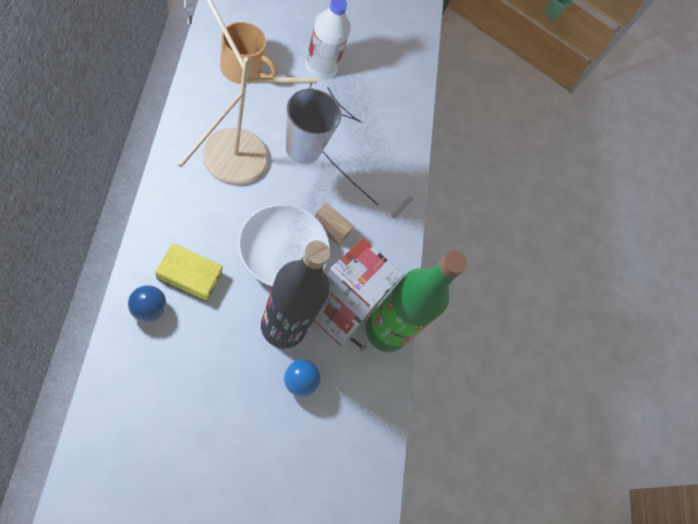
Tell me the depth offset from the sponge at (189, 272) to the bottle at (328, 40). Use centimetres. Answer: 15.5 cm behind.
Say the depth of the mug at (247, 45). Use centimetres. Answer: 116.8 cm, roughly.
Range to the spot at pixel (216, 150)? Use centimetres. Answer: I'd say 107.3 cm.
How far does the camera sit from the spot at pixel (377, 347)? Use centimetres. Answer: The depth is 100.8 cm.
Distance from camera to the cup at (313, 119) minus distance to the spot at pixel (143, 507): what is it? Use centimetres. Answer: The cup at (313, 119) sits 13.7 cm further back.
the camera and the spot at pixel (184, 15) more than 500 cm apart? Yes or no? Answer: No
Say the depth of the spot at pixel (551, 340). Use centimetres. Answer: The depth is 192.4 cm.
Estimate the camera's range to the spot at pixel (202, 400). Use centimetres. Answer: Looks like 91.7 cm.
